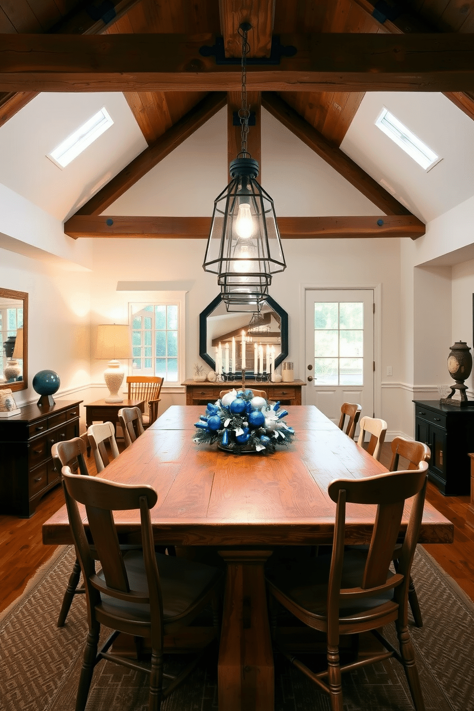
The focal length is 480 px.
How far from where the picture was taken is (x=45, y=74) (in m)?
2.75

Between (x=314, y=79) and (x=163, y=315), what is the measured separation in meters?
4.02

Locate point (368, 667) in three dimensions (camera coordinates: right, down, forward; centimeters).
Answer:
(55, 131, 201)

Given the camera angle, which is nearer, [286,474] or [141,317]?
[286,474]

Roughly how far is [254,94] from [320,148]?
145cm

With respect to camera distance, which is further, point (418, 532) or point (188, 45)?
point (188, 45)

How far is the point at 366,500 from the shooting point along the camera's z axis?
148 cm

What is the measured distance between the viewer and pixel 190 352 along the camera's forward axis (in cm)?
645

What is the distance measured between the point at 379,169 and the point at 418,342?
2074 millimetres

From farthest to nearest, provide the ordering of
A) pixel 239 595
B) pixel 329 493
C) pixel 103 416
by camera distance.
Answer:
pixel 103 416, pixel 239 595, pixel 329 493

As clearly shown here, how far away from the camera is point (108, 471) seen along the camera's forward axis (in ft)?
7.23

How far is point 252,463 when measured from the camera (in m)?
2.36

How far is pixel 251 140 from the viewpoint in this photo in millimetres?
4816

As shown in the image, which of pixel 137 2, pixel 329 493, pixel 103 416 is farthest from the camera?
pixel 103 416

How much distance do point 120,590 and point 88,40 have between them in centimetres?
286

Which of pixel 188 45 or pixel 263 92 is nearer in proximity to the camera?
pixel 188 45

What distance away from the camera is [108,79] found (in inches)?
111

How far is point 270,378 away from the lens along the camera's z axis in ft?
19.6

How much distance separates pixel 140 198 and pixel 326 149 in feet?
8.06

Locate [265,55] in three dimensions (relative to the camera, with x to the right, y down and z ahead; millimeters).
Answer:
(166, -1717, 2734)

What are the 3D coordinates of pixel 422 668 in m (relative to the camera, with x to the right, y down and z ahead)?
(0.78, 1.31, 2.00)

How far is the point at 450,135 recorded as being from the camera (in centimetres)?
397

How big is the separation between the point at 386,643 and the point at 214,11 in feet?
17.1
